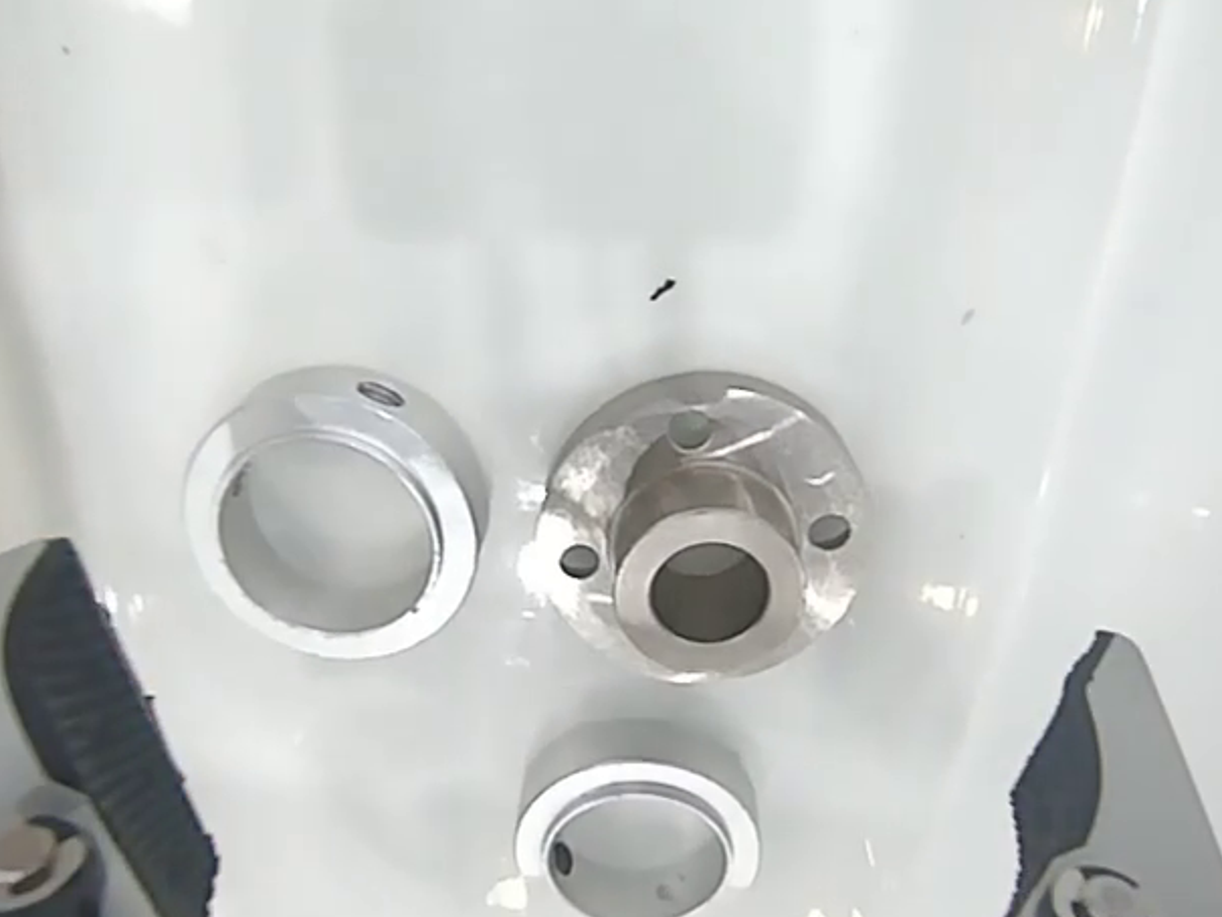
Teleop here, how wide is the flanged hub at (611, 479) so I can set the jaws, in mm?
55 mm

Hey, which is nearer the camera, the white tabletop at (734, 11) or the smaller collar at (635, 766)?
the white tabletop

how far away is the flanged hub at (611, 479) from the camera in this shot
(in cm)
16.2 cm

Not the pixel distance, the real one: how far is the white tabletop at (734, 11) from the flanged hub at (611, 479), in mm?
71 mm

